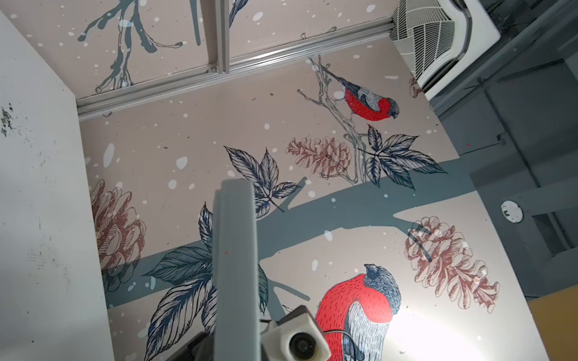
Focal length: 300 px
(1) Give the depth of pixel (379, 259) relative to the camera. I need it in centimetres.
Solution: 79 cm.
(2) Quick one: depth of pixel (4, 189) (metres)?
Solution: 0.36 m.
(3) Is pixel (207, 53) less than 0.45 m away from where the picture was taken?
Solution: No.
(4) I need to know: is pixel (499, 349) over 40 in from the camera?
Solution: No.
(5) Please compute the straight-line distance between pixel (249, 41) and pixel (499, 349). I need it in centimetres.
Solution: 92 cm.
